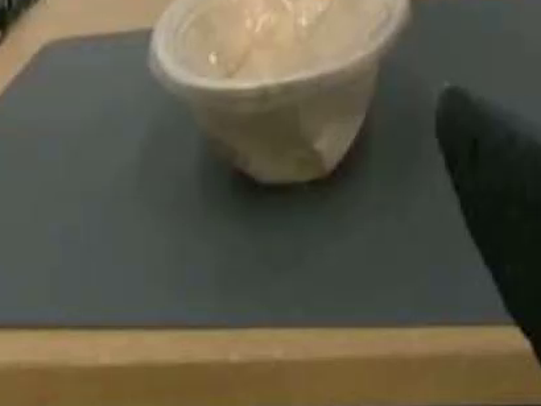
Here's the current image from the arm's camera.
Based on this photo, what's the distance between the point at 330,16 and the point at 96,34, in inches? Around 11.8 in.
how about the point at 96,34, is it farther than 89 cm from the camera no
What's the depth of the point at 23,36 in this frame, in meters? Roughly 0.692 m from the viewpoint.
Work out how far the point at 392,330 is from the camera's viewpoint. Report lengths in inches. Roughly 11.8 in.
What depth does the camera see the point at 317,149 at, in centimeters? 36.3 cm, roughly.
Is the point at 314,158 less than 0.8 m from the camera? yes
